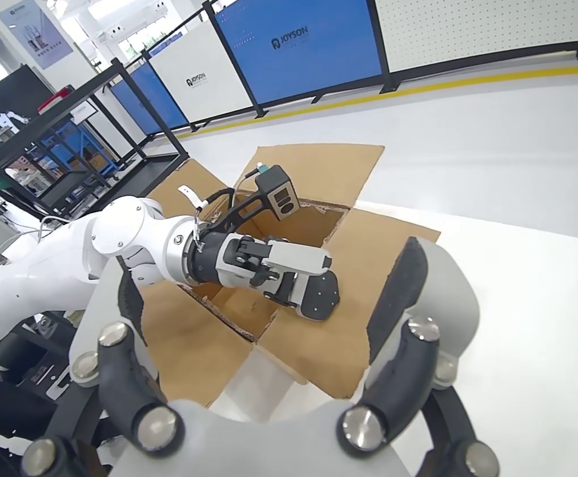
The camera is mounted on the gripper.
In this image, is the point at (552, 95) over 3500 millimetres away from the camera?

No.

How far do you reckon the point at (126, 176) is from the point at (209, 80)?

My estimate is 248.1 centimetres.

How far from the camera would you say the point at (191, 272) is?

28.7 centimetres.

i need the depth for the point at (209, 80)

About 304.8 centimetres.

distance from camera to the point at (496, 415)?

I'd estimate 31.9 centimetres.

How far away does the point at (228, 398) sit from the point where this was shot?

Depth: 47.0 centimetres.

